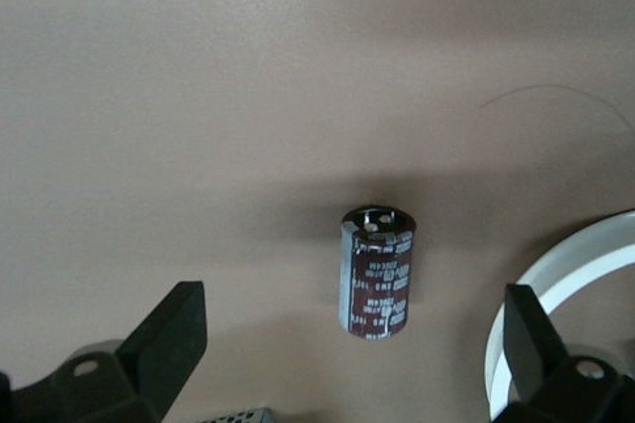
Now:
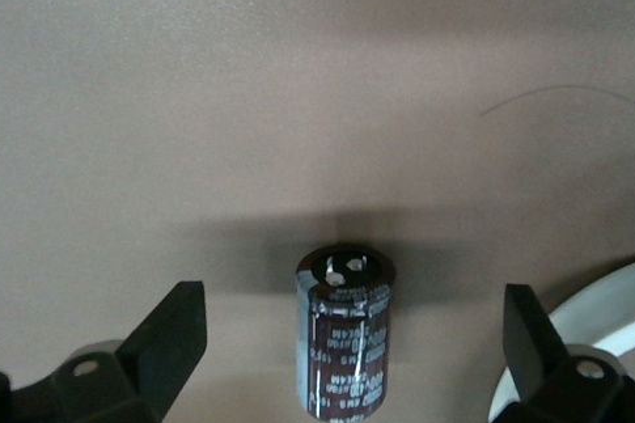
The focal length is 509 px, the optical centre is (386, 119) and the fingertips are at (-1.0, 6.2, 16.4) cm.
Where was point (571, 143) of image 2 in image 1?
[549, 128]
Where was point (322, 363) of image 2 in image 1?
[361, 289]
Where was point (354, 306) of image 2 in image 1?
[386, 244]
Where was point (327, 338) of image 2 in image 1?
[365, 269]
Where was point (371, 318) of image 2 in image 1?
[398, 255]
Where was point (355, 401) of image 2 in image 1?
[385, 320]
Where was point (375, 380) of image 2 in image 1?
[400, 305]
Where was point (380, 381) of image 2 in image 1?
[403, 307]
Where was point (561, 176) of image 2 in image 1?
[541, 153]
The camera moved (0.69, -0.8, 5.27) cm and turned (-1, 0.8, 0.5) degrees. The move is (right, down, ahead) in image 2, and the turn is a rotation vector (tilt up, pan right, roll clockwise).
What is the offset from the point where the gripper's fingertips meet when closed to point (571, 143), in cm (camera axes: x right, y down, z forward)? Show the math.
Same point in image 1: (549, 128)
Lens distortion: small
Corrected for the turn = (549, 128) rotated by (1, -0.8, -0.5) degrees = (541, 118)
Parallax in x = 541 − 571 = -30 px
Pixels from centre = 541 − 386 = 155 px
Depth = (focal length × move right − pixels from centre × move ahead) ÷ parallax = (509 × 0.69 − 155 × 5.27) ÷ (-30) = (351.21 − 816.85) ÷ (-30) = -465.64 ÷ (-30) = 15.5 cm
Right of the camera = (x − centre x) × depth ÷ focal length = (571 − 386) × 15.5 ÷ 509 = 5.6 cm
Down from the camera = (y − centre y) × depth ÷ focal length = (143 − 119) × 15.5 ÷ 509 = 0.7 cm
From the fingertips = (right, down, depth) − fingertips = (5.6, 0.7, 15.5) − (-1.0, 6.2, 16.4) = (6.6, -5.5, -0.9) cm
Is that point where the fingertips would close? no
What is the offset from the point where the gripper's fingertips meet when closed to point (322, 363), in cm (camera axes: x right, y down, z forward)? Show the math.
Same point in image 1: (361, 289)
Lens distortion: small
Corrected for the turn = (361, 289) rotated by (1, -0.8, -0.5) degrees = (355, 280)
Parallax in y = 280 − 363 = -83 px
Pixels from centre = 280 − 119 = 161 px
Depth = (focal length × move down − pixels from centre × move ahead) ÷ parallax = (509 × (-0.8) − 161 × 5.27) ÷ (-83) = (-407.2 − 848.47) ÷ (-83) = -1255.67 ÷ (-83) = 15.1 cm
Right of the camera = (x − centre x) × depth ÷ focal length = (322 − 386) × 15.1 ÷ 509 = -1.9 cm
Down from the camera = (y − centre y) × depth ÷ focal length = (363 − 119) × 15.1 ÷ 509 = 7.2 cm
From the fingertips = (right, down, depth) − fingertips = (-1.9, 7.2, 15.1) − (-1.0, 6.2, 16.4) = (-0.9, 1.0, -1.3) cm
Is that point where the fingertips would close? yes
